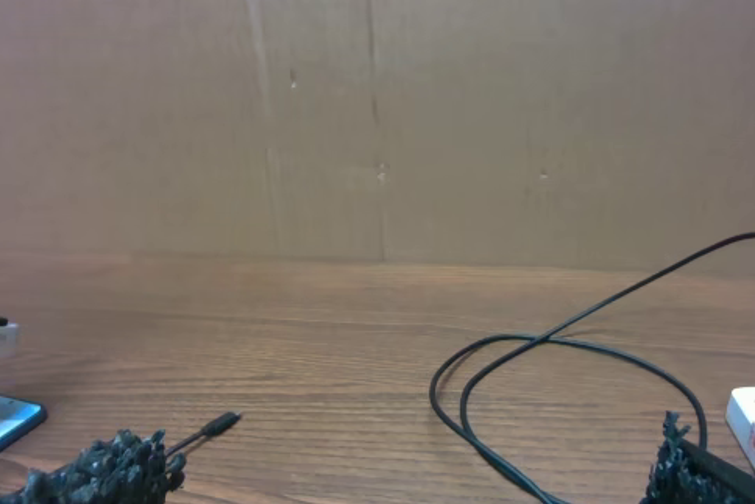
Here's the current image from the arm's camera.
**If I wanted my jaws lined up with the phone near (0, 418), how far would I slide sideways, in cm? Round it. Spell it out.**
Left thirty-two centimetres

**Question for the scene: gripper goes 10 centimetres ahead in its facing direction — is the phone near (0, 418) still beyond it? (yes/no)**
Yes

